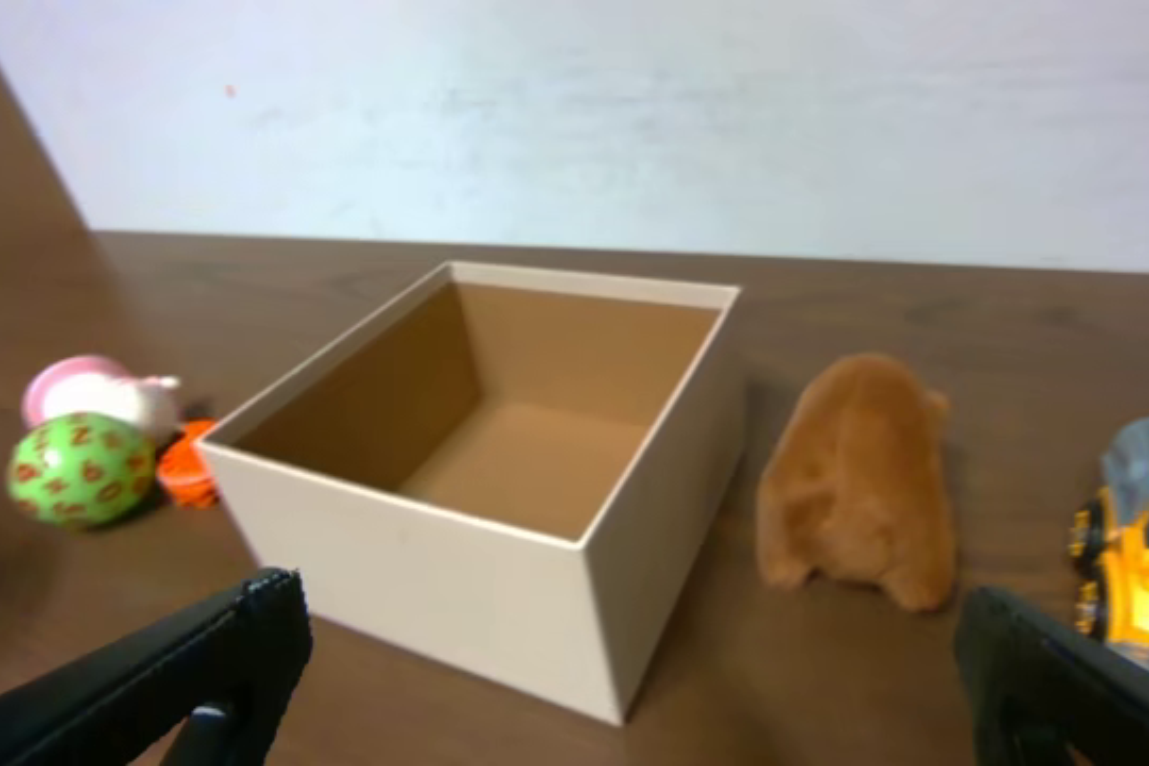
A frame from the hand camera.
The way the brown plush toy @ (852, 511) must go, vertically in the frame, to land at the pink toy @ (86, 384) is up.
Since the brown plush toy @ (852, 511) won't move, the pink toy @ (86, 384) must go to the right in the image to meet it.
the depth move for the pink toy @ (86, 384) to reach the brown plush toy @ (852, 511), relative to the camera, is closer
